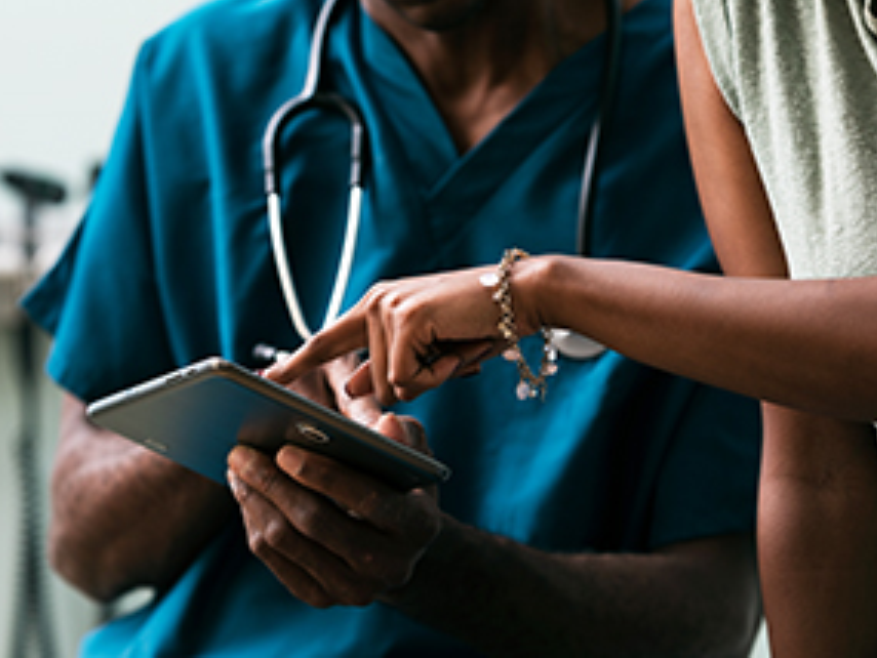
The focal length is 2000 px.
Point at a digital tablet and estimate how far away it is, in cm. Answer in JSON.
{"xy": [253, 422], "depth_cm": 108.0}
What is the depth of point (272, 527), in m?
1.153
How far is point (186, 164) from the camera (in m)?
1.426
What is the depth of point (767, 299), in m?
1.029
